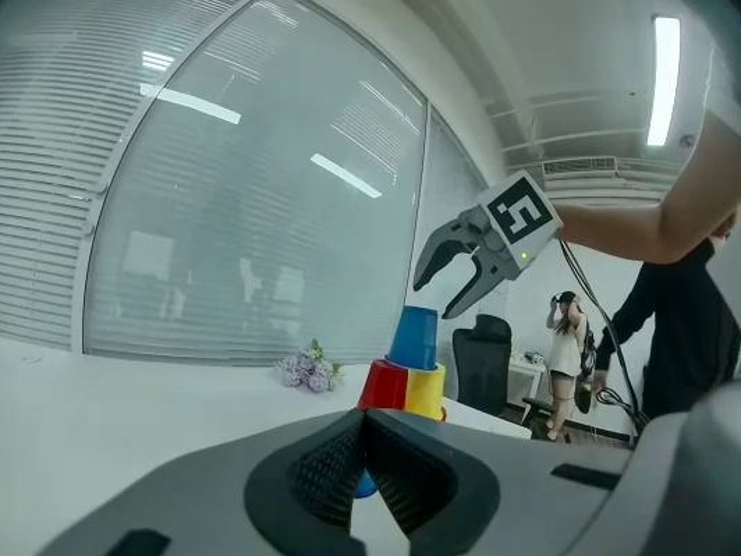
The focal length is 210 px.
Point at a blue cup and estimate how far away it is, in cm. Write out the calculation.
Position in the image: (412, 349)
Edges: (411, 366), (419, 308)
Span in the image = √((419 − 411)² + (366 − 308)²) = 59 px
Physical span ≈ 7.5 cm
Depth = focal length × physical span ÷ span in the image = 210 × 7.5 ÷ 59 = 26.7 cm
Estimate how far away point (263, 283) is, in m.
0.556
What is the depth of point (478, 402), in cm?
104.3
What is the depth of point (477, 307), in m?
1.640
